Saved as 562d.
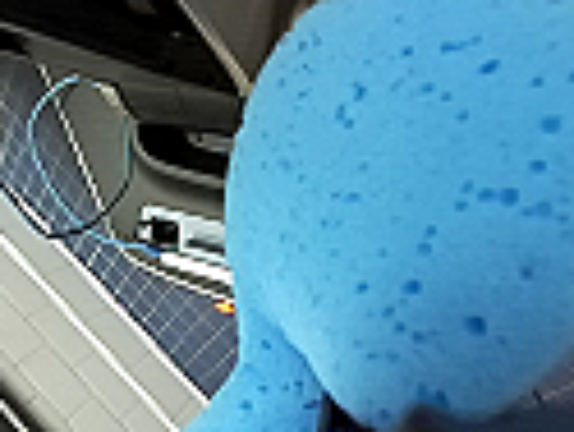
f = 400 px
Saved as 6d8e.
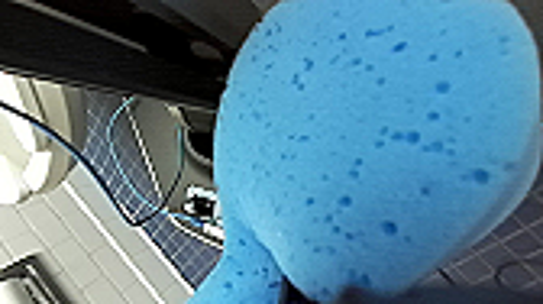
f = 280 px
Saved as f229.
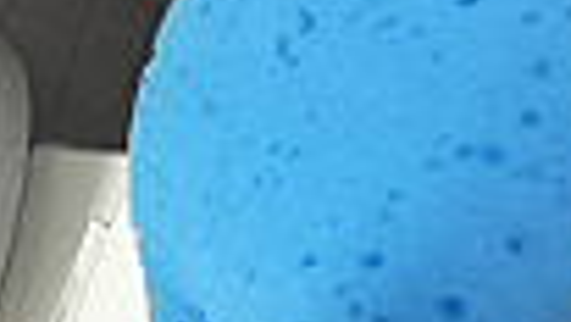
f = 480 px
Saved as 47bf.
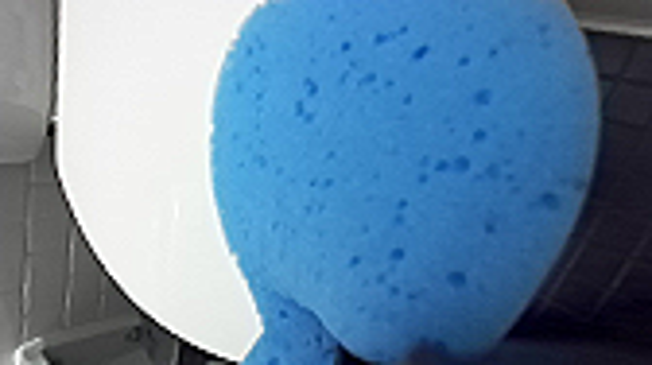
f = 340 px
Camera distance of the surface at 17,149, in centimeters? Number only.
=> 47.8
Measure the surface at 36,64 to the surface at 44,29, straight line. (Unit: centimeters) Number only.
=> 4.5
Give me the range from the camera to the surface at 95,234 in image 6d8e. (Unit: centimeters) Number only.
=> 93.4
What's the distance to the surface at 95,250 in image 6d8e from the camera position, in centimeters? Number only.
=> 90.4
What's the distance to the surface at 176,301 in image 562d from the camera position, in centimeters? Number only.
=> 95.0
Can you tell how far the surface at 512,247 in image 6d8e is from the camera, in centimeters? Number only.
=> 50.0
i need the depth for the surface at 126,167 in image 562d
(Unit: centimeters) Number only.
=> 46.9
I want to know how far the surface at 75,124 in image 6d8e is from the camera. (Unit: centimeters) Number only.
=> 46.9
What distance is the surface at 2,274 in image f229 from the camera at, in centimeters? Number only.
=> 31.3
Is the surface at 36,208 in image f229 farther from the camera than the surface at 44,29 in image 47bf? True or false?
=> False
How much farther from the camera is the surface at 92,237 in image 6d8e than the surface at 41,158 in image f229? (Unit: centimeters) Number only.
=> 60.0
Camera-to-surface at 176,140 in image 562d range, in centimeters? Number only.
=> 45.7
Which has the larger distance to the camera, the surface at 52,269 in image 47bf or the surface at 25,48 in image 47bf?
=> surface at 52,269 in image 47bf
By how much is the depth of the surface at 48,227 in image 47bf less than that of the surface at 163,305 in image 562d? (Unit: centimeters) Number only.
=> 26.5
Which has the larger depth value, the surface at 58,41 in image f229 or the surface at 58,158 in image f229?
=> surface at 58,41 in image f229
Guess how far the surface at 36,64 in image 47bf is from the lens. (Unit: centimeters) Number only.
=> 42.7
